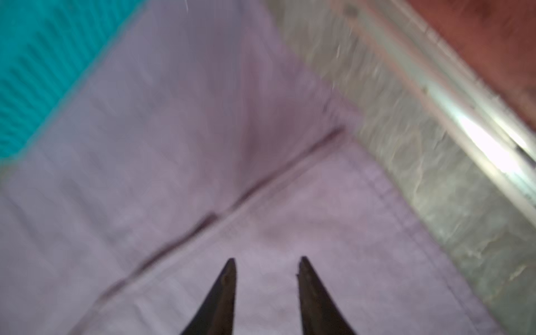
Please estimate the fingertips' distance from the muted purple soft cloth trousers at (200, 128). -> Something like 124 mm.
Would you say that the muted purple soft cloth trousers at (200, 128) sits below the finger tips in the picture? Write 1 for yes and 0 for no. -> 0.
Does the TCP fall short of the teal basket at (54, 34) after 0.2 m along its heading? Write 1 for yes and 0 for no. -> 0
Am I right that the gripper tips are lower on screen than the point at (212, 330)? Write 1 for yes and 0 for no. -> 0.
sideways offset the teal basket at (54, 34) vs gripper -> I'd say 151 mm to the left.
